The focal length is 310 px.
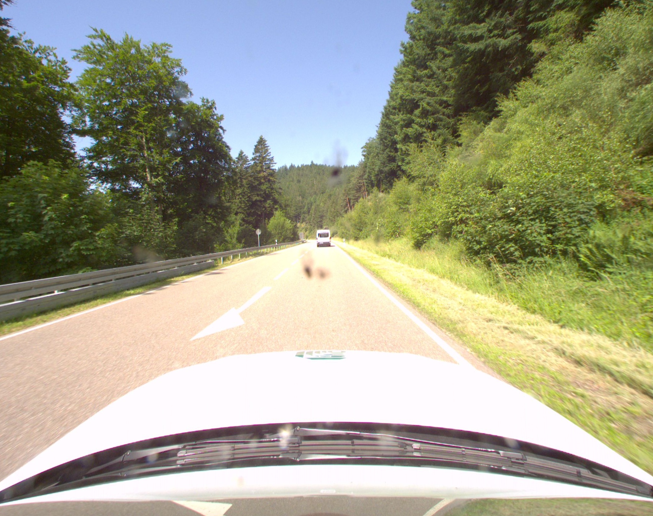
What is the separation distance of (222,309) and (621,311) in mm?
7347

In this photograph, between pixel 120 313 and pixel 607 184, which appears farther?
pixel 607 184

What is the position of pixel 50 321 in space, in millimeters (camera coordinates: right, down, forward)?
(-5549, 1244, 6168)

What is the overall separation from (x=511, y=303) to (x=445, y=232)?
8788 mm

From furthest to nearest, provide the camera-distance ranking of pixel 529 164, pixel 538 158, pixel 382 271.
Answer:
pixel 382 271 → pixel 529 164 → pixel 538 158

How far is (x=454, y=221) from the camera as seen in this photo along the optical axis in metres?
14.3

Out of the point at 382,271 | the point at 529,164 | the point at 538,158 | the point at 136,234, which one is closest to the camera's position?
the point at 538,158

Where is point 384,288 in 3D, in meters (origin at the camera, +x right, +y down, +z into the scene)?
(1.67, 0.85, 9.07)

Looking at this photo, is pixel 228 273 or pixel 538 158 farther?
pixel 228 273

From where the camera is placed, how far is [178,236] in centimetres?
2170

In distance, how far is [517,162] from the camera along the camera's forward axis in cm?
1069

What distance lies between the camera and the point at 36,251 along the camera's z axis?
343 inches

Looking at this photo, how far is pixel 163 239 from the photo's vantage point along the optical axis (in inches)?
649

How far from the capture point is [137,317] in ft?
20.3

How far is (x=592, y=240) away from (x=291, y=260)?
15748 millimetres

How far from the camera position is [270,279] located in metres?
11.5

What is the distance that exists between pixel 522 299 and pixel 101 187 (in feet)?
40.8

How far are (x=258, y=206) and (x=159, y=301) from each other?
235 feet

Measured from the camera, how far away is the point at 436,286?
361 inches

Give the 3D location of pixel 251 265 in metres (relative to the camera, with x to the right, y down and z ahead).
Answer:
(-4.40, 0.38, 18.00)

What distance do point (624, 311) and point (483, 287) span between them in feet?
10.1

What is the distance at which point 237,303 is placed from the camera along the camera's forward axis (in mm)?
7329
